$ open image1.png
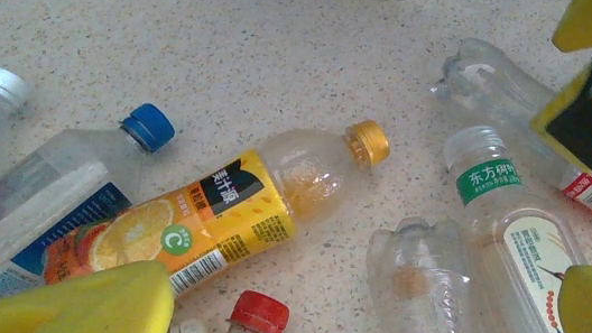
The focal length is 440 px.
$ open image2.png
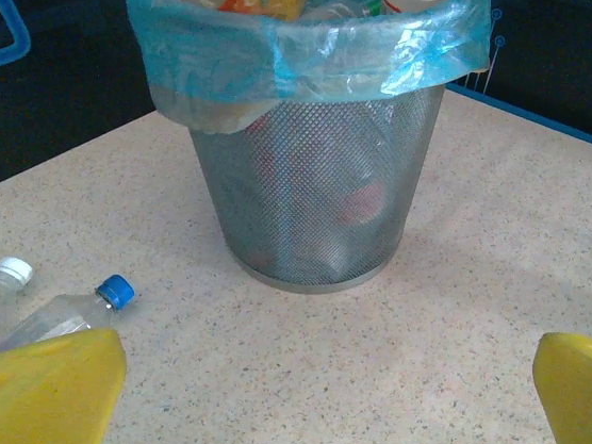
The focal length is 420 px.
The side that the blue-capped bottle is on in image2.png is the left.
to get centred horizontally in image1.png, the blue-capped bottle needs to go right.
